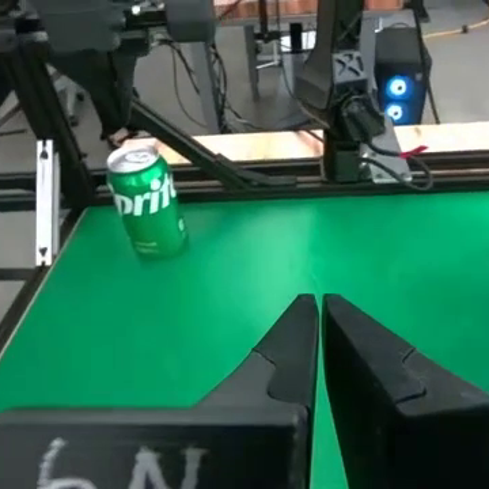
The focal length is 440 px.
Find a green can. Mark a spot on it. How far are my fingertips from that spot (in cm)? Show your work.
Where the fingertips would meet: at (326, 316), depth ≈ 10.9 cm
Green can: at (140, 175), depth ≈ 43.9 cm
Ahead = object depth − fingertip depth = 43.9 − 10.9 = 33.0 cm
Right of the fingertips ≈ -15.3 cm
Down from the fingertips ≈ -8.4 cm
Total distance = √(ahead² + right² + down²) = √(33.0² + (-15.3)² + (-8.4)²) = 37.3 cm
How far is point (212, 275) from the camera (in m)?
0.491
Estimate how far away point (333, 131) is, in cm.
53.4
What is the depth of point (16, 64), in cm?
48.1
